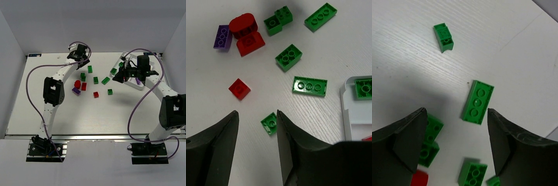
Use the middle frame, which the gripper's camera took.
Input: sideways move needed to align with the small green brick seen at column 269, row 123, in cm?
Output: 1.7cm right.
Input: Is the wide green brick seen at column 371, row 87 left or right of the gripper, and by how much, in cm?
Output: 19.2cm right.
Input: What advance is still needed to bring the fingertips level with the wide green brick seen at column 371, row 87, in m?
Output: 0.099m.
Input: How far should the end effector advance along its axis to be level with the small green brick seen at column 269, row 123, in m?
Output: 0.066m.
